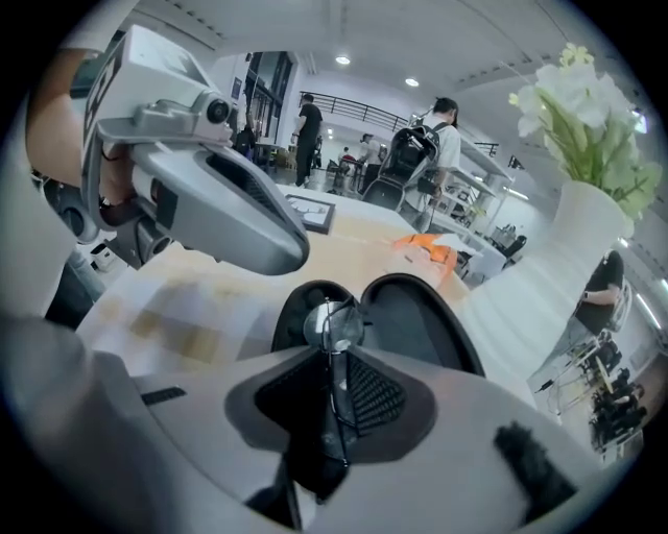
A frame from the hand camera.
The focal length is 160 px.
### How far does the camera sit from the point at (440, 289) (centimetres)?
Approx. 26.3 cm

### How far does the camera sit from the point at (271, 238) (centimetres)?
Approx. 7.1 cm

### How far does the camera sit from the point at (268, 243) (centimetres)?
Approx. 7.2 cm

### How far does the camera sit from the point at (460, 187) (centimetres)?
Approx. 205.8 cm

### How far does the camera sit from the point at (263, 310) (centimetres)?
Approx. 15.3 cm

